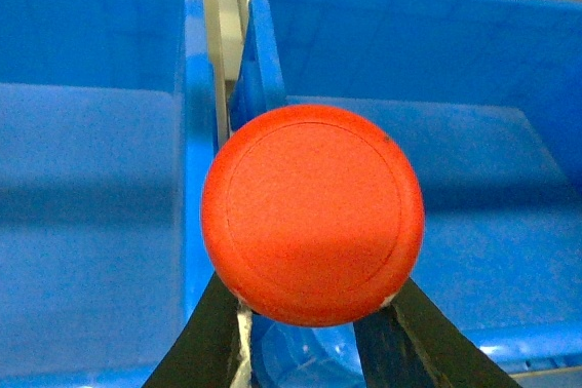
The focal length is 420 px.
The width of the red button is 36 mm.
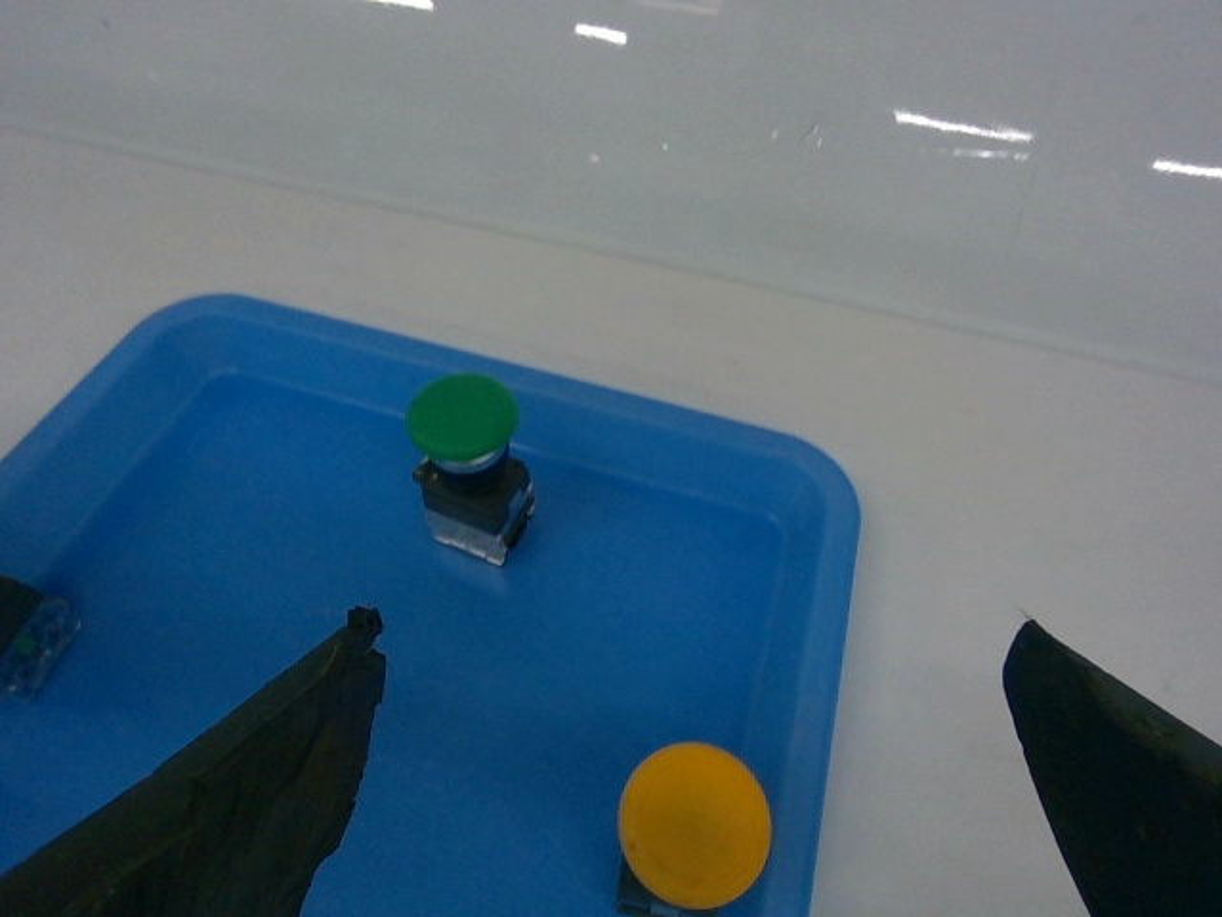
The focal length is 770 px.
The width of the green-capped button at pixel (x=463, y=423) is 40 mm.
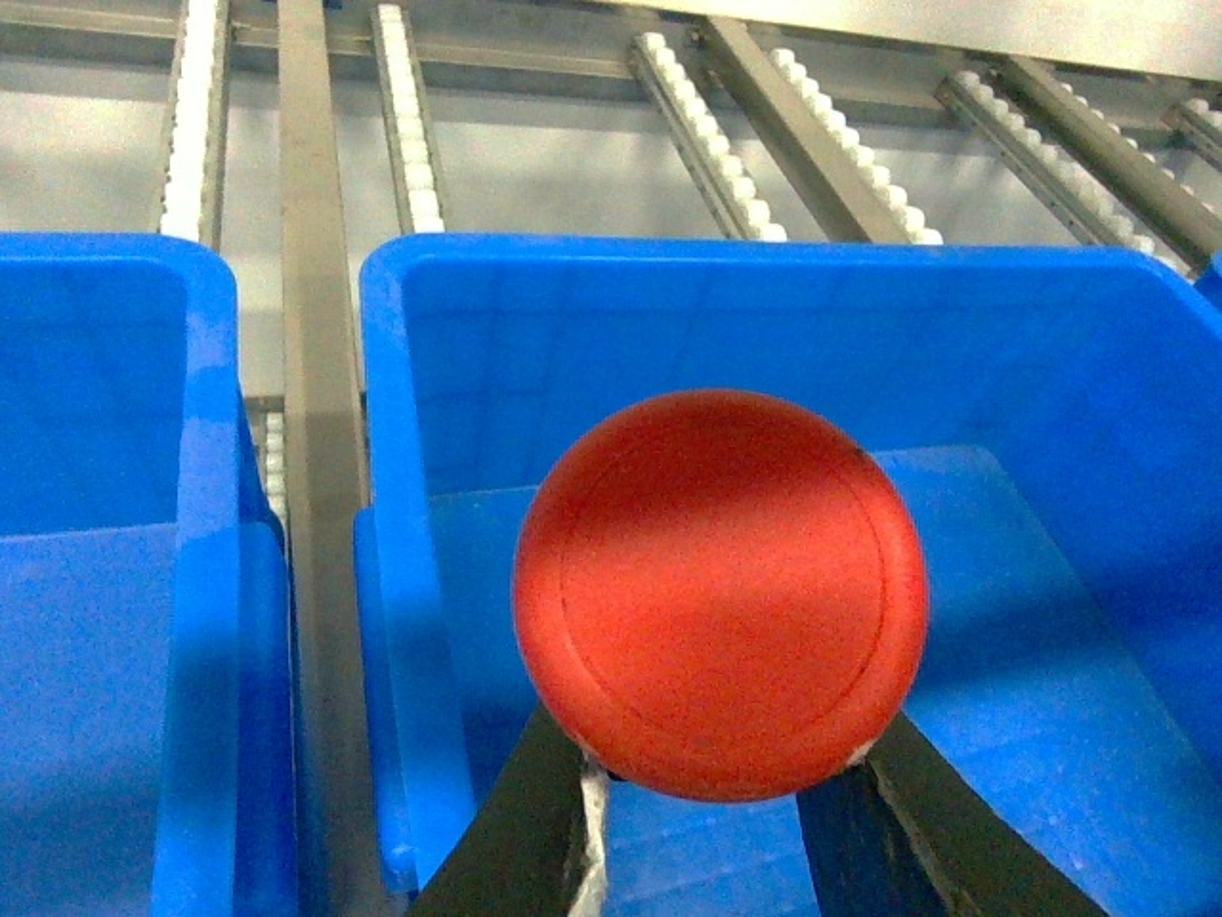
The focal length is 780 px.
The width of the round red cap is 36 mm.
